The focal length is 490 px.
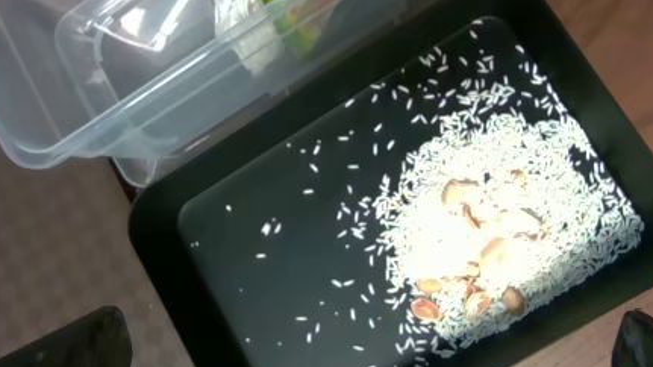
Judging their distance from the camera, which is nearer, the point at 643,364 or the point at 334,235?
the point at 643,364

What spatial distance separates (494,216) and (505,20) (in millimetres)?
121

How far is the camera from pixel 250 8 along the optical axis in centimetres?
29.5

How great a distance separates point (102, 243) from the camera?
1.144ft

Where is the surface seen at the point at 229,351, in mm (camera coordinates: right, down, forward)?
(-59, 104, 312)

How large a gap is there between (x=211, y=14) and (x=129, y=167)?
11.8 cm

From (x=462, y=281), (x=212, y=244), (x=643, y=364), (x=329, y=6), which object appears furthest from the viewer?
(x=212, y=244)

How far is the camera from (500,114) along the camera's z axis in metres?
0.291

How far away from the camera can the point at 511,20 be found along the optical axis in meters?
0.291

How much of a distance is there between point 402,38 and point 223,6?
0.111 m

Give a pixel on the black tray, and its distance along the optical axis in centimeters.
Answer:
[279, 281], 31.4 centimeters

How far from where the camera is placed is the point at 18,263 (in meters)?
0.361

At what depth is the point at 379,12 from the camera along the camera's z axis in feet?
0.989

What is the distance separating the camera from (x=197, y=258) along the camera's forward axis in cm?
32.8

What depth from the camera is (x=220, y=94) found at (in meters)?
0.288

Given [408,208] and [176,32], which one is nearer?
[408,208]

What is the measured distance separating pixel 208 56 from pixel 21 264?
23.4cm

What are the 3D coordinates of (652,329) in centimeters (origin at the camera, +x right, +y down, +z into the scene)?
(5.6, 2.5, 8.0)
